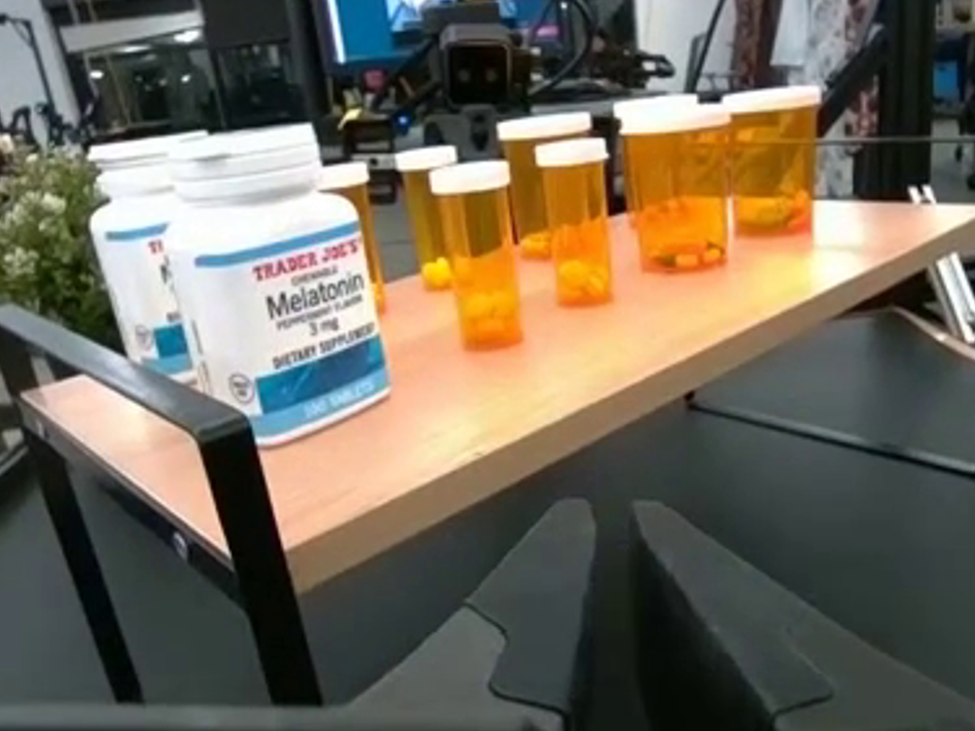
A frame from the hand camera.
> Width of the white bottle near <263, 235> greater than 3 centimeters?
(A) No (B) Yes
(B) Yes
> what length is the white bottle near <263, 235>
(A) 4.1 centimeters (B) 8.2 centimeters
(B) 8.2 centimeters
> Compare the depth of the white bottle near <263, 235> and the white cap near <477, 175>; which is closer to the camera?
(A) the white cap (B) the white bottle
(B) the white bottle
